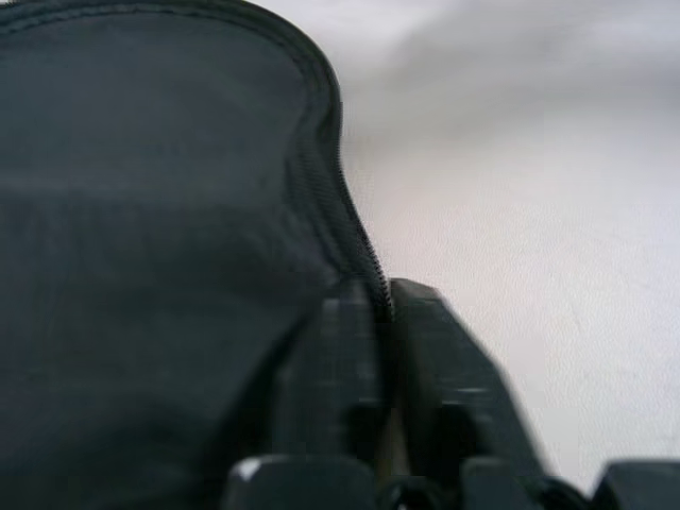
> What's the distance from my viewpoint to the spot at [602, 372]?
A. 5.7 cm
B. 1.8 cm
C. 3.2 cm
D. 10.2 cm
D
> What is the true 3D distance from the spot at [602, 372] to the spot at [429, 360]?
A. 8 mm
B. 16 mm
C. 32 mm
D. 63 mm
D
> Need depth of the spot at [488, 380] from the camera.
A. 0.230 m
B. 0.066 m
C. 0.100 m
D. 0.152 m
B
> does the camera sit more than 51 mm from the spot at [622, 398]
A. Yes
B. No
A
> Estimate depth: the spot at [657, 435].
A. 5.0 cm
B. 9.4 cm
B
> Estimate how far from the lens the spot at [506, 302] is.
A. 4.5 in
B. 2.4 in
A
